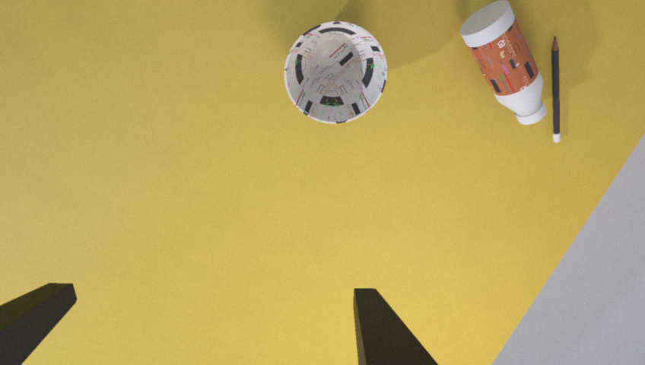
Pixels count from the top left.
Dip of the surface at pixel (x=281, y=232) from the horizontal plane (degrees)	0
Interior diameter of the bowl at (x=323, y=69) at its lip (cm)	9.9
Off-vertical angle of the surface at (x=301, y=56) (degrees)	31
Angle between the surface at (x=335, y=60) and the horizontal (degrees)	0
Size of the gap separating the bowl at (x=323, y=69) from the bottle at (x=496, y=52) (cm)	8.7
